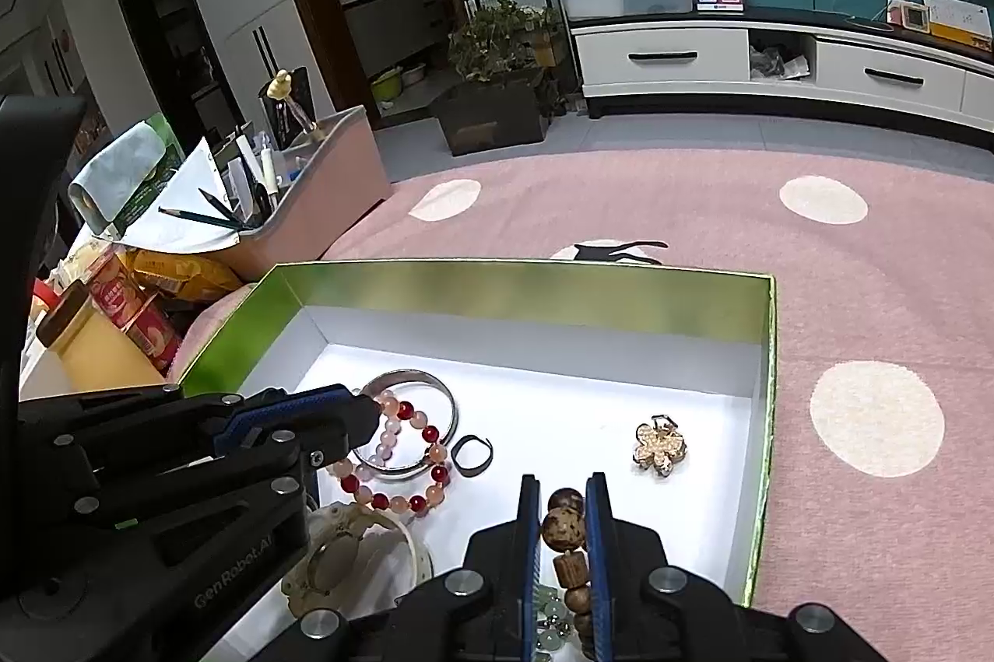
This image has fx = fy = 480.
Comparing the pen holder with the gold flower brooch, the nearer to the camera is the gold flower brooch.
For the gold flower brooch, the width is 22 millimeters.
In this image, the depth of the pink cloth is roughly 234 millimeters.
